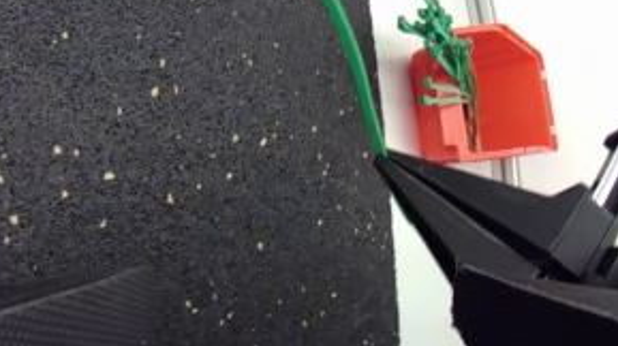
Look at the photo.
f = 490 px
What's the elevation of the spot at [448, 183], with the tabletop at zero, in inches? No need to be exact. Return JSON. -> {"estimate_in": 7}
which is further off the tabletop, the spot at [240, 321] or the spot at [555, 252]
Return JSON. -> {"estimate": "spot at [555, 252]"}
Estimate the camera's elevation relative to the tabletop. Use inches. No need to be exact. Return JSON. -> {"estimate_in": 9}
